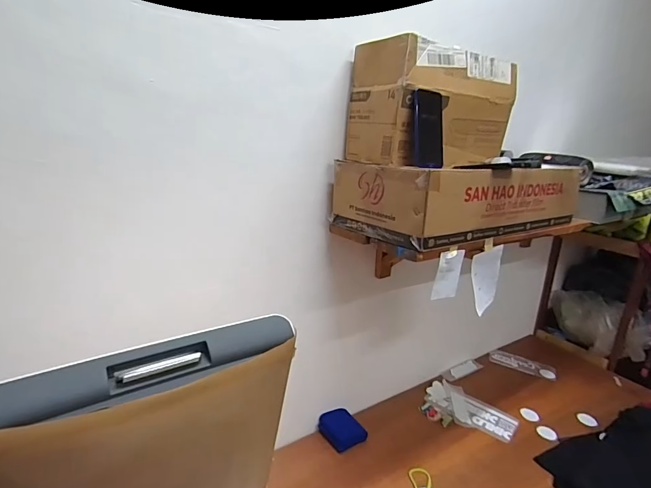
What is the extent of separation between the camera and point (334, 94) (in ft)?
2.903

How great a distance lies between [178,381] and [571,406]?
1.370m

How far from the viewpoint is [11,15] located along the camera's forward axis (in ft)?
1.878

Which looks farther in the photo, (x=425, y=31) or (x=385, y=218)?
(x=425, y=31)

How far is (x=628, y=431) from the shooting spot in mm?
1096

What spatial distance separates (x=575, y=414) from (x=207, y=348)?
4.382 ft

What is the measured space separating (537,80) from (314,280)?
44.19 inches

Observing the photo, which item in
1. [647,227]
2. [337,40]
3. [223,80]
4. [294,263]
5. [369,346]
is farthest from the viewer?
[647,227]

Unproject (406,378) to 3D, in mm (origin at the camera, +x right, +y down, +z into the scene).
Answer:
(281, 469, 1332)

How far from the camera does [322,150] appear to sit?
0.921m

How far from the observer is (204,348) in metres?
0.563

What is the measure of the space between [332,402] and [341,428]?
3.13 inches

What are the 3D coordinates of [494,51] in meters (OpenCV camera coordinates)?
(0.642, -0.734, 1.459)

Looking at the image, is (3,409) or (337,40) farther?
(337,40)

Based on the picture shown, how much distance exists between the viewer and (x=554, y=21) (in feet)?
4.222

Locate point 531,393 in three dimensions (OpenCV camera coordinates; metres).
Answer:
(0.761, 0.553, 1.419)

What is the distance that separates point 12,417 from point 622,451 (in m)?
1.403

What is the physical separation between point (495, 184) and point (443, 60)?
0.924 feet

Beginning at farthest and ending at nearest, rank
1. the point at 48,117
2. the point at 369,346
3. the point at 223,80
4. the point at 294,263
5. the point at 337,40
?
the point at 369,346 > the point at 294,263 > the point at 337,40 > the point at 223,80 > the point at 48,117

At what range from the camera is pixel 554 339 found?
1.715 m

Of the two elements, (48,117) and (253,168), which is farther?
(253,168)

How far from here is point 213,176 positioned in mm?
836

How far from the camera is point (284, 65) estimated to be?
793 millimetres
